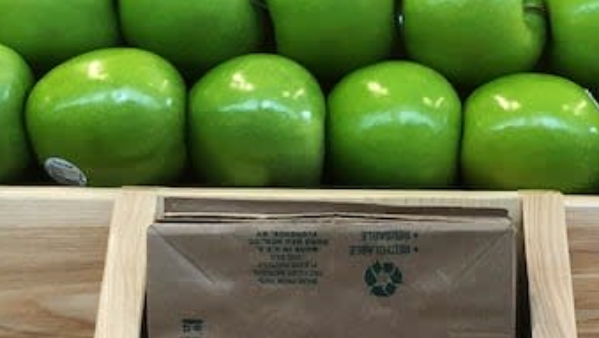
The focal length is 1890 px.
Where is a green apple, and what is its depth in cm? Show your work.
Position in the image: (110, 119)
Opposite edges: (25, 122), (186, 117)
Size in pixels = √((186 − 25)² + (122 − 117)²) = 161 px
Actual size ≈ 7.9 cm
Distance from the camera = focal length × actual size ÷ size in pixels = 1890 × 7.9 ÷ 161 = 92.7 cm
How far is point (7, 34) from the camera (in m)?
0.971
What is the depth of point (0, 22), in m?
0.971
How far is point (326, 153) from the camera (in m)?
0.954
